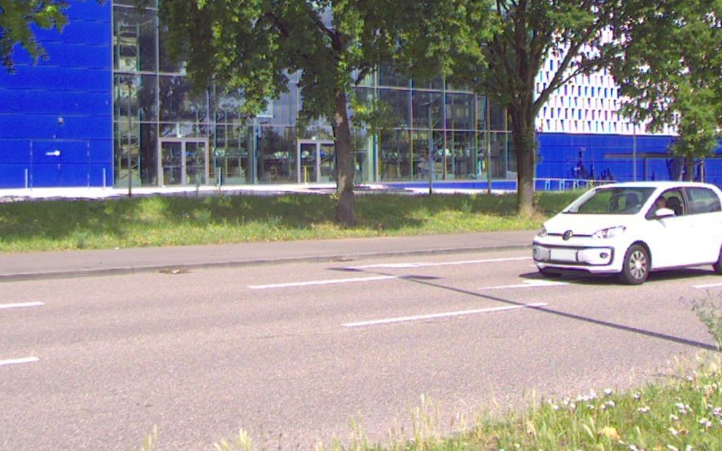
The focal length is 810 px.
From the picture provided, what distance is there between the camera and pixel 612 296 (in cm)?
1030

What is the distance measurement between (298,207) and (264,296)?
15.5 metres

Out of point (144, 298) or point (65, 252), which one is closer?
point (144, 298)

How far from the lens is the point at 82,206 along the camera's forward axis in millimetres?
22311

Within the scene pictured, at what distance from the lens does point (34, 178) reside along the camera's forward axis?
110 feet

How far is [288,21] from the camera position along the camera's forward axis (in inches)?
824

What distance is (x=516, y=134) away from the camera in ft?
94.5

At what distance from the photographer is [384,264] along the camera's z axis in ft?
48.1

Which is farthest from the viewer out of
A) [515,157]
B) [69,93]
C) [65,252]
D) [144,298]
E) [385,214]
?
[69,93]

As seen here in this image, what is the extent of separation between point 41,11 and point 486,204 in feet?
60.8

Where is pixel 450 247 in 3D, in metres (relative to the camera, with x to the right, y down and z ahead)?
(2.01, 0.45, 18.90)

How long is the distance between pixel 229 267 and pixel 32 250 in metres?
4.11

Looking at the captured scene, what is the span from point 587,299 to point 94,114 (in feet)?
97.4

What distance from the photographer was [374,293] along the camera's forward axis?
1025cm

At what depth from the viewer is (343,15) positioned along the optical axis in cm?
1847

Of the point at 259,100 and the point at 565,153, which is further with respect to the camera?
the point at 565,153

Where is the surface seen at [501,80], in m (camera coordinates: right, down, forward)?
(4.68, -4.72, 27.69)

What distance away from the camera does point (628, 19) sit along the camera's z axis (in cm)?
3073

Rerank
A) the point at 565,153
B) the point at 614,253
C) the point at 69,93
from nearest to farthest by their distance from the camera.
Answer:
the point at 614,253 < the point at 69,93 < the point at 565,153

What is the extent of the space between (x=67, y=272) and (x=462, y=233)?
36.6ft

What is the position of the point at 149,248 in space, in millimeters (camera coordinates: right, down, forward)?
(-4305, 475, 16158)

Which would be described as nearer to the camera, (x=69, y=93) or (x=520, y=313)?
(x=520, y=313)

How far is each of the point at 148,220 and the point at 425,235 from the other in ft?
23.0
